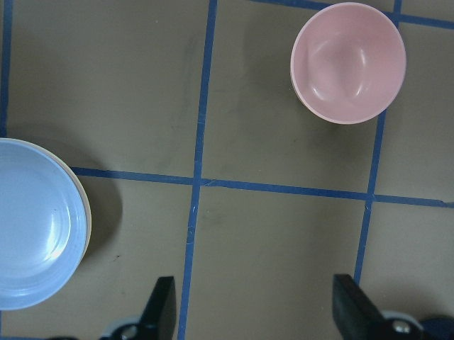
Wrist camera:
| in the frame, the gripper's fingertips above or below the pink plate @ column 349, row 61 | below |
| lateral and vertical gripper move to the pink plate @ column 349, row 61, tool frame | 13.8 centimetres to the right, 16.8 centimetres up |
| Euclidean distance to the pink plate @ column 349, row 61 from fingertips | 35.0 centimetres |
